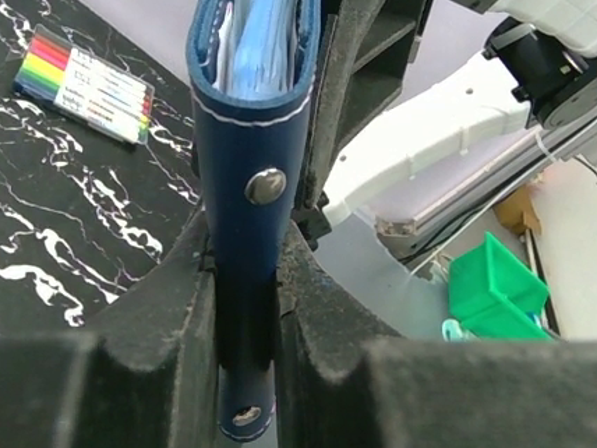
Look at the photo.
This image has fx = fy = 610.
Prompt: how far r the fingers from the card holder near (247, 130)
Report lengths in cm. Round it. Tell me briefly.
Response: Close to 7 cm.

